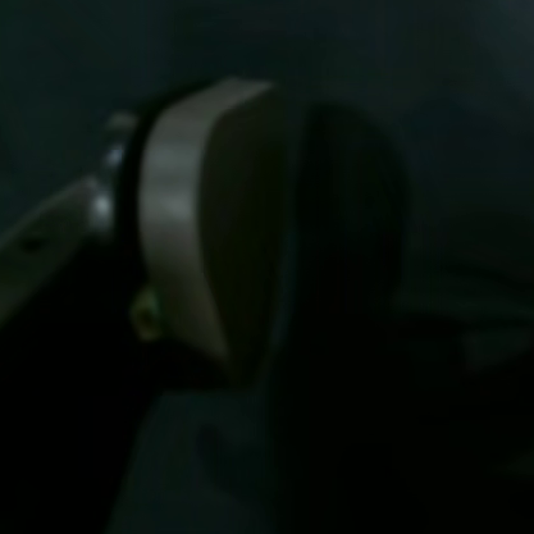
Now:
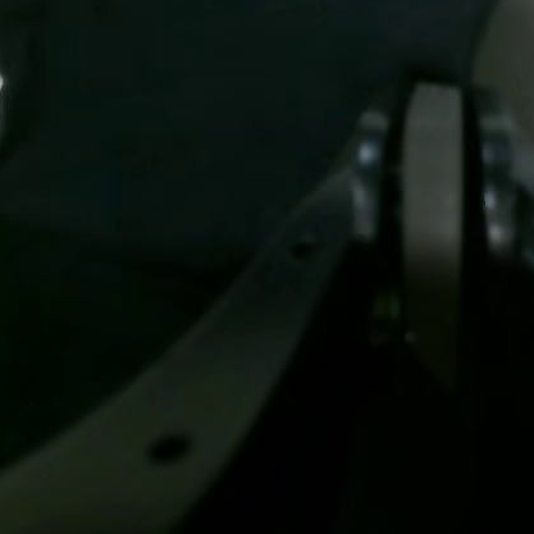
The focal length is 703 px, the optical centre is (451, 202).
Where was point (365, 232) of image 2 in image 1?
on the gripper
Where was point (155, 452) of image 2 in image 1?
on the gripper
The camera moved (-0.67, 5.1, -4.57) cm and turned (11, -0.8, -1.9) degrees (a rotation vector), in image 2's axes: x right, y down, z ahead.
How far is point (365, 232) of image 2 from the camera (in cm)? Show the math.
Same point in image 1: it moves with the camera, so can't triangulate
Depth by eye ≈ 9.2 cm
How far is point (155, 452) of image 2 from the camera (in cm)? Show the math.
Same point in image 1: it moves with the camera, so can't triangulate
Depth by eye ≈ 5.8 cm
